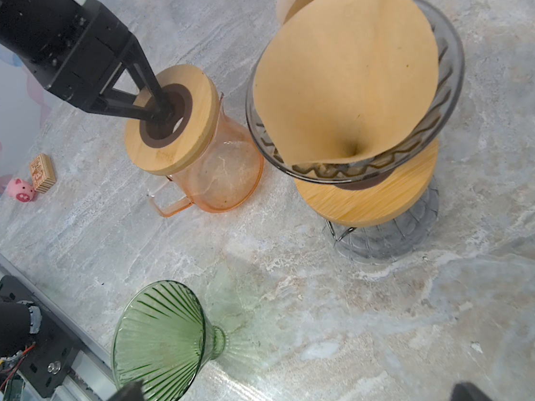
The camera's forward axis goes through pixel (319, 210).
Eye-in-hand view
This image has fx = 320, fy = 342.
- Give me the position of the brown paper coffee filter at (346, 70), taking the gripper's closed fingertip point as the reference, in cm along the camera axes (x right, y up, z backward).
= 3.0, 13.5, -10.3
- With x right, y up, z backward as the camera axes, give the position of the round wooden collar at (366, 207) relative to the gripper's fingertips in cm.
= 4.4, 5.5, -11.2
